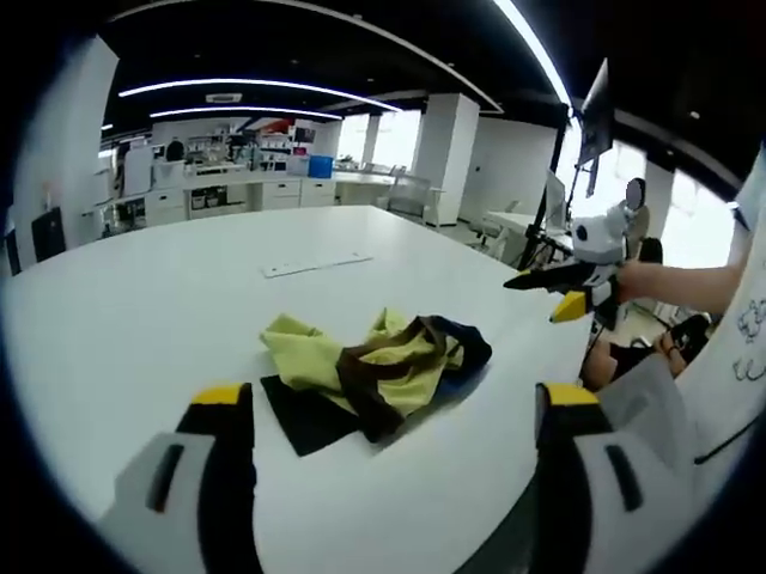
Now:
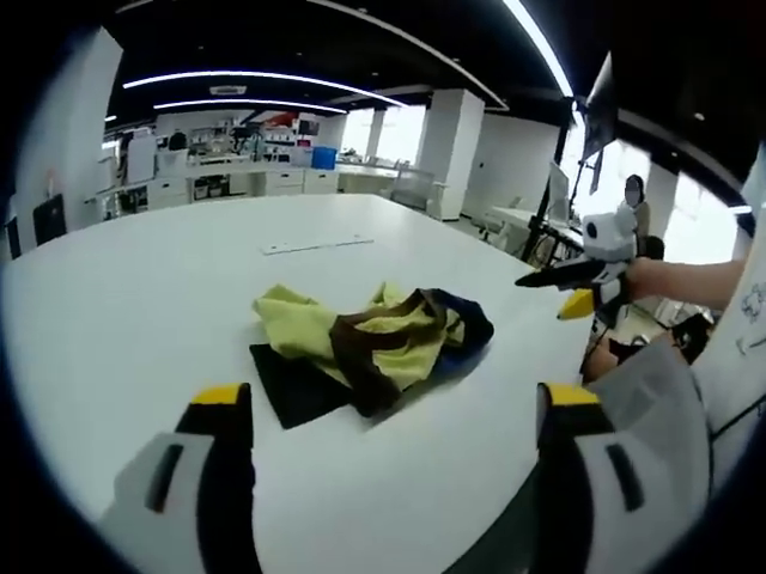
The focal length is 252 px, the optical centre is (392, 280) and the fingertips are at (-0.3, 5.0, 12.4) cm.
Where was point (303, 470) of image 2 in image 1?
[317, 493]
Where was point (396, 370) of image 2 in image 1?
[400, 399]
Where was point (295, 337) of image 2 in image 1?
[303, 371]
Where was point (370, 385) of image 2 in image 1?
[375, 413]
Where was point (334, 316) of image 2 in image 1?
[339, 348]
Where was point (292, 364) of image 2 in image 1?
[301, 394]
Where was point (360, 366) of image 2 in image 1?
[365, 394]
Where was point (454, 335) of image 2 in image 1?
[453, 359]
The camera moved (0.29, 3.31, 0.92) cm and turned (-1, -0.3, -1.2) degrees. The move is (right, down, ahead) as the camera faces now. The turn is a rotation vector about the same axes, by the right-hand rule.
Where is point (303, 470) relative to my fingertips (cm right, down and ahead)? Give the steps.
In image 1: (317, 493)
Lens distortion: too large to triangulate
Depth by eye ≈ 16.1 cm
Right of the camera ≈ -7.7 cm
Down from the camera ≈ 16.4 cm
From the fingertips = (right, down, depth) − fingertips = (-7.7, 16.4, 16.1) − (-0.3, 5.0, 12.4) = (-7.4, 11.4, 3.7) cm
Is that point where the fingertips would close? no
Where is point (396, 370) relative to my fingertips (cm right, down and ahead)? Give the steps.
In image 1: (400, 399)
Lens distortion: too large to triangulate
Depth by eye ≈ 25.4 cm
Right of the camera ≈ 0.4 cm
Down from the camera ≈ 9.4 cm
From the fingertips = (right, down, depth) − fingertips = (0.4, 9.4, 25.4) − (-0.3, 5.0, 12.4) = (0.7, 4.4, 13.0) cm
Is that point where the fingertips would close? no
